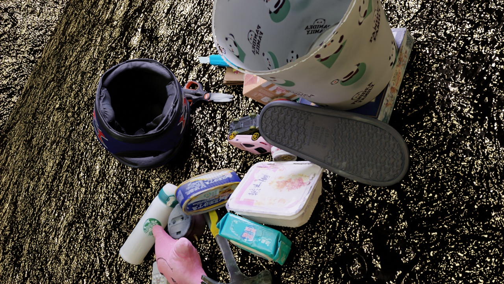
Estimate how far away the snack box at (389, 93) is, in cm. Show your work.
Endpoints: (398, 28), (369, 116)
True size ≈ 17.9 cm
Size in pixels = √((398 − 369)² + (116 − 28)²) = 93 px
Focal length ≈ 360 px
Depth = focal length × true size / size in pixels = 360 × 17.9 / 93 = 69.3 cm
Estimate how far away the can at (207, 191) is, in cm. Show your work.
Endpoints: (176, 199), (240, 180)
True size ≈ 14.5 cm
Size in pixels = √((240 − 176)² + (199 − 180)²) = 67 px
Depth = focal length × true size / size in pixels = 360 × 14.5 / 67 = 77.9 cm
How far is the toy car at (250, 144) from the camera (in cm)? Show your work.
Endpoints: (227, 141), (271, 146)
True size ≈ 9.9 cm
Size in pixels = √((271 − 227)² + (146 − 141)²) = 44 px
Depth = focal length × true size / size in pixels = 360 × 9.9 / 44 = 81.0 cm
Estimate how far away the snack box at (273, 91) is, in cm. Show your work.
Endpoints: (245, 73), (298, 97)
True size ≈ 12.6 cm
Size in pixels = √((298 − 245)² + (97 − 73)²) = 58 px
Depth = focal length × true size / size in pixels = 360 × 12.6 / 58 = 78.2 cm
